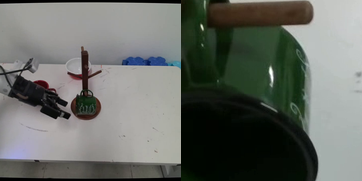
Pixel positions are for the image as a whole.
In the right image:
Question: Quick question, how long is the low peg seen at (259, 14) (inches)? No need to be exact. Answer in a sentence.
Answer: I'd say 2 inches.

